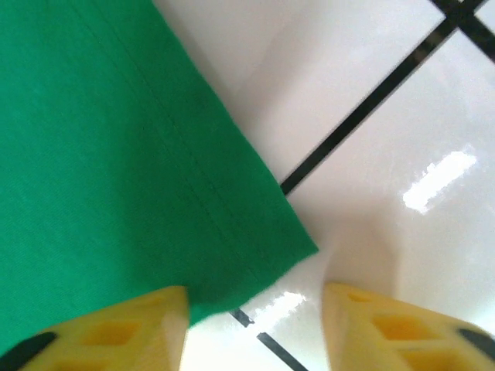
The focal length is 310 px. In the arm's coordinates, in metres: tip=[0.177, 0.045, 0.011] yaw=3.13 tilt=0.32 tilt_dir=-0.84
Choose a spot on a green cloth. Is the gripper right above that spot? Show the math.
Green cloth: at (136, 192)
Spot straight below the gripper: (255, 297)
Gap right in the picture ~ -0.037 m
Gap up in the picture ~ 0.033 m
Picture right, in the arm's axes = (cos(yaw), sin(yaw)) = (cos(3.13), sin(3.13)) = (-1.000, 0.012)
Picture up, in the arm's axes = (-sin(yaw), cos(yaw)) = (-0.012, -1.000)
Move = gap right * picture right + gap up * picture up = -0.037 * (-1.000, 0.012) + 0.033 * (-0.012, -1.000) = (0.037, -0.033) m
Goal = tip + move = (0.177, 0.045) + (0.037, -0.033) = (0.214, 0.012) m
Distance to move = sqrt(0.037**2 + (-0.033)**2) = 0.050 m
Lined up (within 0.02 m)? 0.050 >= 0.02, so no
